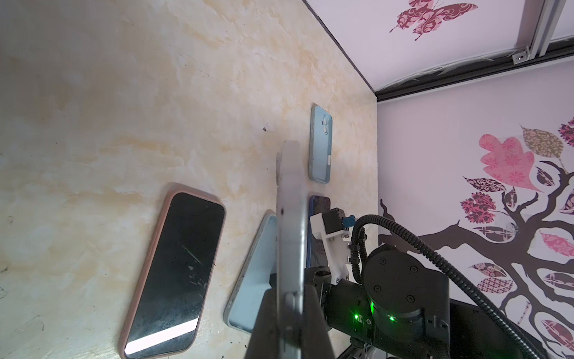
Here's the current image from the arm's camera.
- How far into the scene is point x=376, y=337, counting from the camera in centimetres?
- ~25.7 centimeters.
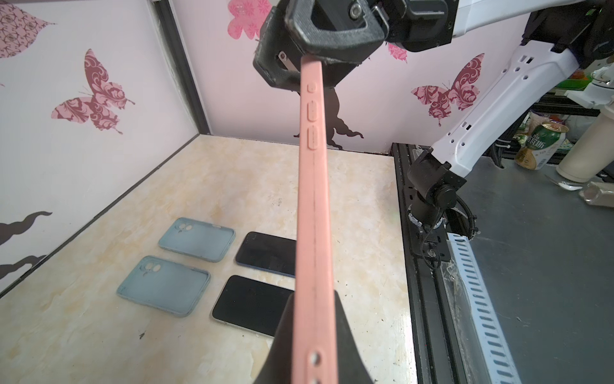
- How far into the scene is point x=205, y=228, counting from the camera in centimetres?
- ~48.2 centimeters.
